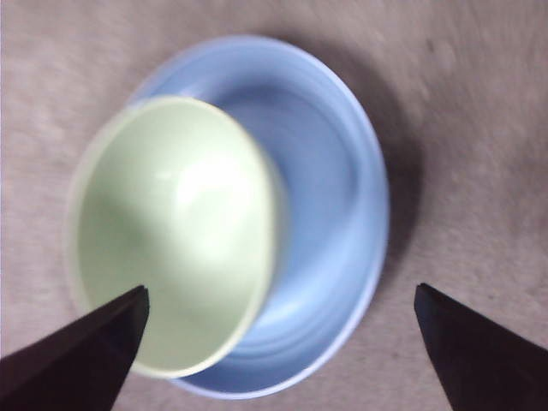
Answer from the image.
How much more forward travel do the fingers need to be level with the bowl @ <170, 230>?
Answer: 12.6 centimetres
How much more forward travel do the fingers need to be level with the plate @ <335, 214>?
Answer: 9.0 centimetres
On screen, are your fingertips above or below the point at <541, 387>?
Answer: above
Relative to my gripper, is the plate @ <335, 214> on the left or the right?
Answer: right
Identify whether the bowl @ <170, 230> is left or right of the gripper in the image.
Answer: left
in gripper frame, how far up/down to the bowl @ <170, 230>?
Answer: down by 3.6 centimetres
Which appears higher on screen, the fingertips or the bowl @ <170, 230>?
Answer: the bowl @ <170, 230>
